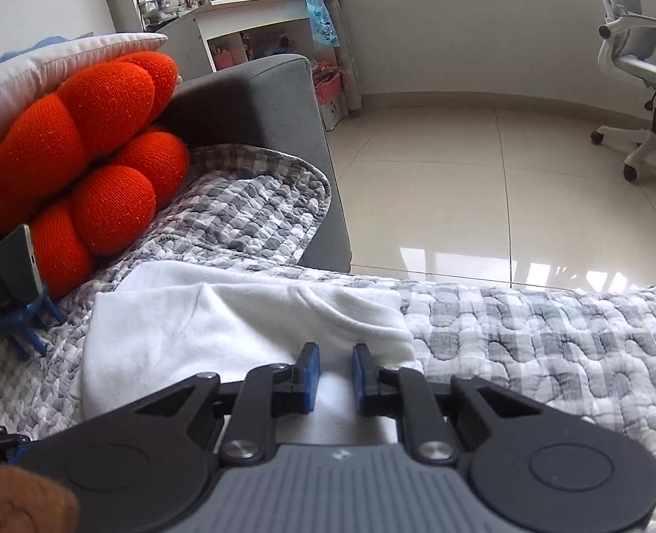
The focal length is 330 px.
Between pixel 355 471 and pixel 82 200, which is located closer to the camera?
pixel 355 471

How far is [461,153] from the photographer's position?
119.5 cm

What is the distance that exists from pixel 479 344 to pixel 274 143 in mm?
397

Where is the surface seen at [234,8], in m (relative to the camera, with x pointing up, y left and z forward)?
(0.856, 0.317, 0.823)

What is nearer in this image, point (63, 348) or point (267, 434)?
point (267, 434)

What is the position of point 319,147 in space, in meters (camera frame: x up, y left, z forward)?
(0.213, 0.016, 0.571)

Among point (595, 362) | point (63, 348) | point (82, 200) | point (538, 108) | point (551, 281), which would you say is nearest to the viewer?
point (595, 362)

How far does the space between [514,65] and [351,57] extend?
890 millimetres

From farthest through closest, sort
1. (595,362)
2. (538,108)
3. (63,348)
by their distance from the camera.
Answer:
(538,108) → (63,348) → (595,362)

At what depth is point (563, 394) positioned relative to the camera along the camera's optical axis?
0.424 feet

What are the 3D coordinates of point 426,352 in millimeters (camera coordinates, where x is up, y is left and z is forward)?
(-47, -54, 175)

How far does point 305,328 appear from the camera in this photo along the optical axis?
0.147m

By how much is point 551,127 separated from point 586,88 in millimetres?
399

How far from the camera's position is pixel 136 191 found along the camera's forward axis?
0.341 meters

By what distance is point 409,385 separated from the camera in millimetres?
86

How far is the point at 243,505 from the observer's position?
0.136 ft

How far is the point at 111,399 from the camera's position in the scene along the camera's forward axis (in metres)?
0.133

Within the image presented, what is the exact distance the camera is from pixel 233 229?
0.378m

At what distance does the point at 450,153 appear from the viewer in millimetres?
1210

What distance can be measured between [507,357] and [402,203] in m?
0.911

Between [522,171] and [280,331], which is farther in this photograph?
[522,171]

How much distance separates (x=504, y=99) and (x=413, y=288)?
5.821ft

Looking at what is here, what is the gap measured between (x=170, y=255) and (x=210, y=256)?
0.047 m
